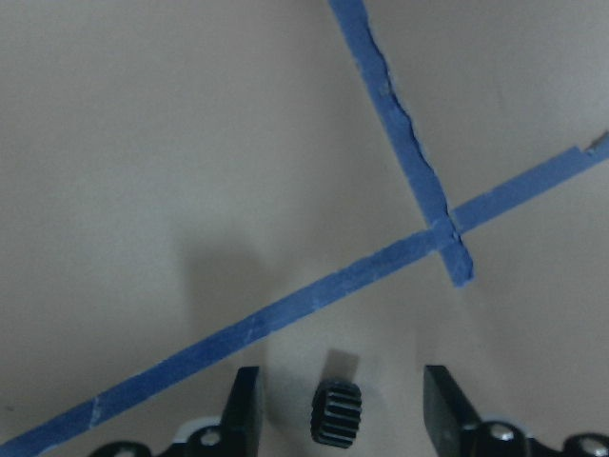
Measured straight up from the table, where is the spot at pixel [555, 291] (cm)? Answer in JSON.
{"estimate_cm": 0.0}
